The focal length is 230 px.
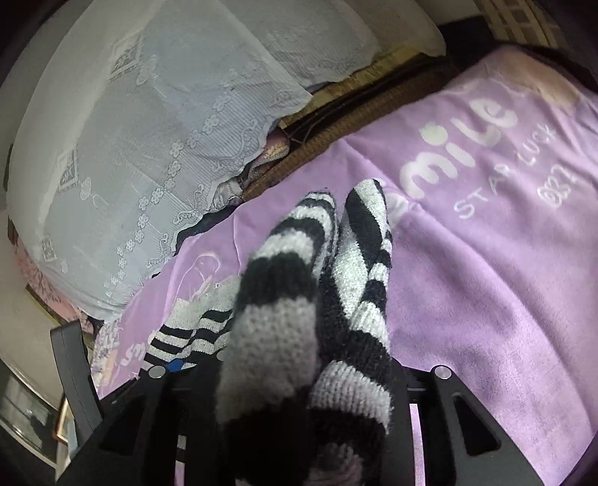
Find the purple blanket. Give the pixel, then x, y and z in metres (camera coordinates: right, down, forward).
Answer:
[486,261], at (0.123, 0.005, 0.115)

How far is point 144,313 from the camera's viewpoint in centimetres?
50.0

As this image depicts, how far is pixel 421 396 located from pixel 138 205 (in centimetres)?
79.3

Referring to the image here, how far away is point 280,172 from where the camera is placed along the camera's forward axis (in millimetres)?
543

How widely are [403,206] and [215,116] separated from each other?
0.490 m

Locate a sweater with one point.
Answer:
[318,284]

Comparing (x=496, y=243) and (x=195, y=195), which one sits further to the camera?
(x=195, y=195)

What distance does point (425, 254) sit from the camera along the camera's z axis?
15.4 centimetres

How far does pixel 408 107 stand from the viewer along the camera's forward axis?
0.266 meters

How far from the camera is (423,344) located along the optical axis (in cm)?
11.3

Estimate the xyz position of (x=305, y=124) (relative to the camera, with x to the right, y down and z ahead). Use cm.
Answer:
(1.4, -31.6, 49.8)

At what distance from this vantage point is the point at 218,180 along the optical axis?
0.568 metres

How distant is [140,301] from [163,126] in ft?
1.708

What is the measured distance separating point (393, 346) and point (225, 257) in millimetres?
325

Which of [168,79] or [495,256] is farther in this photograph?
[168,79]

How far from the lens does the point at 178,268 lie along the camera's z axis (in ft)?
1.694

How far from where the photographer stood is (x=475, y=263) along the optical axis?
4.72 inches

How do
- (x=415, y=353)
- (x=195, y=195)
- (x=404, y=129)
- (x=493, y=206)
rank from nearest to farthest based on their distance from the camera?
1. (x=415, y=353)
2. (x=493, y=206)
3. (x=404, y=129)
4. (x=195, y=195)

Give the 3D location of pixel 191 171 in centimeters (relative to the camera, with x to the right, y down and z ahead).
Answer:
(-29.3, -22.6, 54.9)
